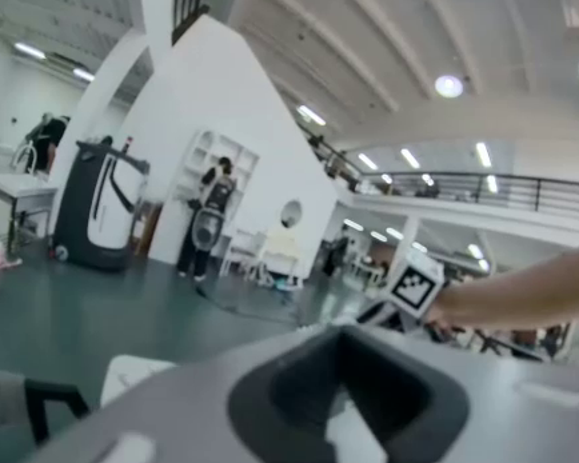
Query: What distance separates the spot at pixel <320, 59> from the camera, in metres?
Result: 4.86 m
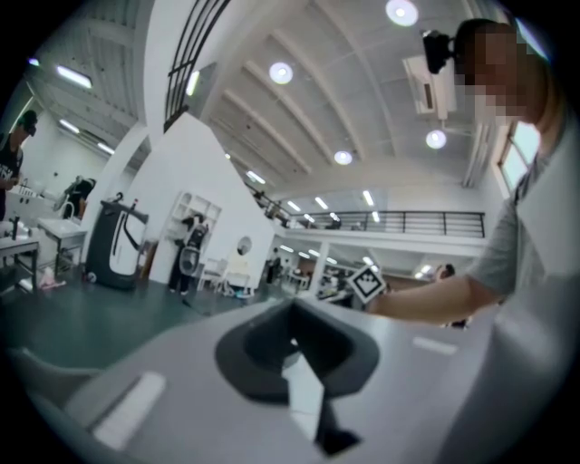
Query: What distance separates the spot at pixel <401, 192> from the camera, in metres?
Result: 3.75 m
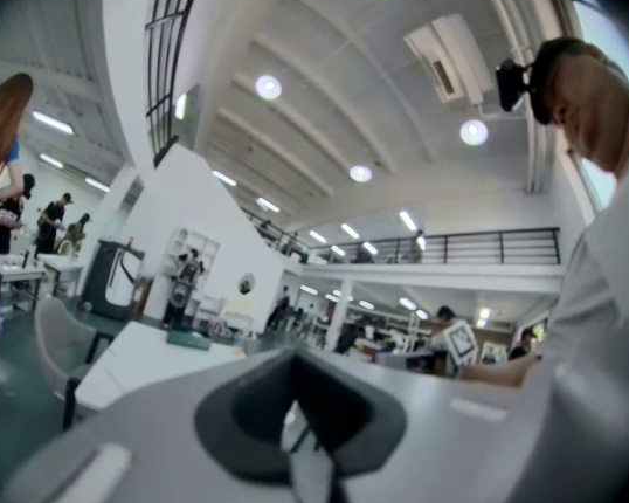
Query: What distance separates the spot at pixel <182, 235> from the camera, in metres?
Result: 3.00 m
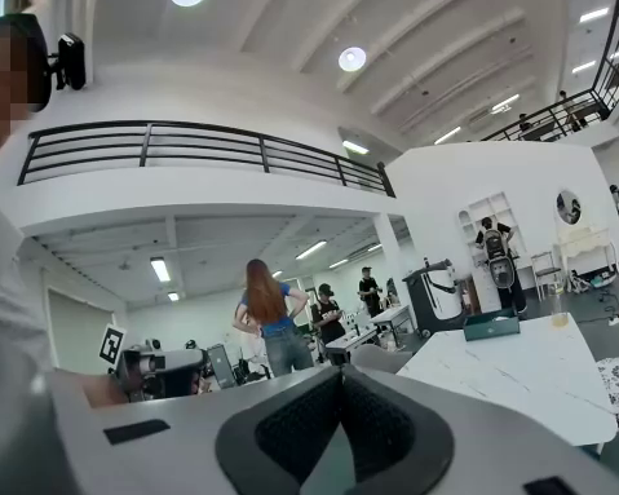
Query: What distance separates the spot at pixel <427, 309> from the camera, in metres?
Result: 2.44 m
